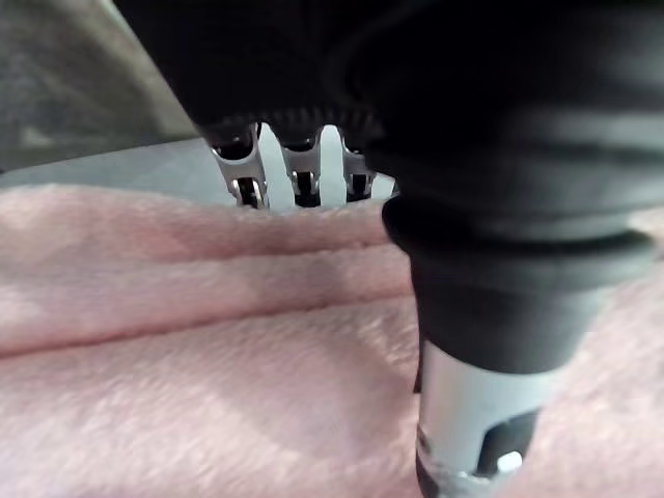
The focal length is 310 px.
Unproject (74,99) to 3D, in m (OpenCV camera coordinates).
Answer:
(-0.141, -0.085, 0.166)

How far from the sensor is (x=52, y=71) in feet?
0.36

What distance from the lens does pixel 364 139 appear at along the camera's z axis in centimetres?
7.9

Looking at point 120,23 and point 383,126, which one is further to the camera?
point 120,23

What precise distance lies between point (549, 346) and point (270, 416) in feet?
0.27

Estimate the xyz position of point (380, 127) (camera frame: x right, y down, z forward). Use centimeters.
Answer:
(0.9, -2.8, 6.7)

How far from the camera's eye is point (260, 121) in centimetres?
8.7

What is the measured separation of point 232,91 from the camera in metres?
0.08

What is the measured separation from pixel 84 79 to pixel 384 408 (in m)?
0.16

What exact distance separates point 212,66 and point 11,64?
0.09 meters

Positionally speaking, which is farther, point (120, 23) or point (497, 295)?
point (120, 23)

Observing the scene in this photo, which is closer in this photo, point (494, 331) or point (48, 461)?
point (494, 331)

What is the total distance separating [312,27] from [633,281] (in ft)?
0.52

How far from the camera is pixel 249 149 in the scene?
119 mm

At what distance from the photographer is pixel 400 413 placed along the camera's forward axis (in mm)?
110

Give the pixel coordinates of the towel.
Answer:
(209, 362)

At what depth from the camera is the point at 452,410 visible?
8.1cm

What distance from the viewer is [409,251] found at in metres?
0.07
